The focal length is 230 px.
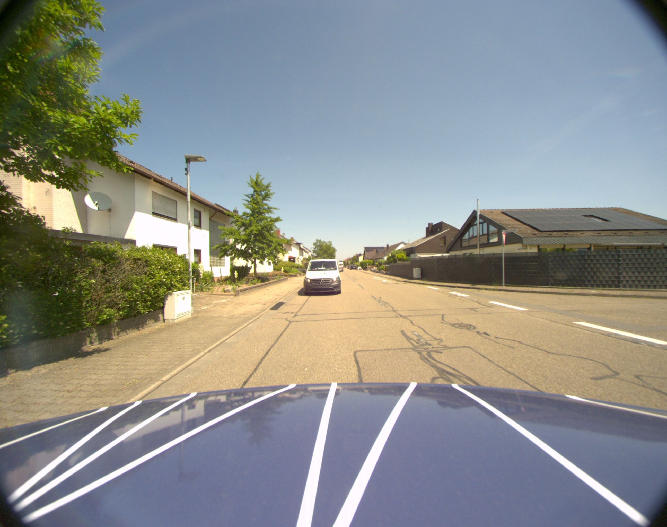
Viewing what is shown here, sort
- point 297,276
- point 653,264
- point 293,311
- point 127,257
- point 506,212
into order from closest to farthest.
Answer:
point 127,257 → point 293,311 → point 653,264 → point 506,212 → point 297,276

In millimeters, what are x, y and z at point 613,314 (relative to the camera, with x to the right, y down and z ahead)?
(8149, 1406, 6847)

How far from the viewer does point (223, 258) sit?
21602 millimetres

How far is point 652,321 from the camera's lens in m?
5.97

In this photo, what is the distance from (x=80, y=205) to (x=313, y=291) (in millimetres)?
11547

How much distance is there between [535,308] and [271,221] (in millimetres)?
16550

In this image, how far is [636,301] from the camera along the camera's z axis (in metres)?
9.18

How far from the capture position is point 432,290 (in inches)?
534

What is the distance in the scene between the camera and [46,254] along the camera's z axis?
13.1ft

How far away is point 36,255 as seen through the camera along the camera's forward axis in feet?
13.0

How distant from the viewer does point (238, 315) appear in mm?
7824

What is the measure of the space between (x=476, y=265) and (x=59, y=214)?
21.3m

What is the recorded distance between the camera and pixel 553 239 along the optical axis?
17442mm

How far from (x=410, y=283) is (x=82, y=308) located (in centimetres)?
1701

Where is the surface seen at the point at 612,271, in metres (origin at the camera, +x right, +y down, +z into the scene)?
(13.07, 0.23, 11.03)

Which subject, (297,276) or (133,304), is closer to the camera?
(133,304)

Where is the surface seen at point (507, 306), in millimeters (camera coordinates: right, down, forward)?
(6141, 1419, 8323)

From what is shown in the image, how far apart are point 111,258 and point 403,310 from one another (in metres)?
7.98

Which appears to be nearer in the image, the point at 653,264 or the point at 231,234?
the point at 653,264

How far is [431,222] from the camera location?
40800 mm

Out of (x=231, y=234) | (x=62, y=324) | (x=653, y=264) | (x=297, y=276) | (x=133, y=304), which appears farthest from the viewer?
(x=297, y=276)

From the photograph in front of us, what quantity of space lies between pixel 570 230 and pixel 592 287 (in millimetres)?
10015
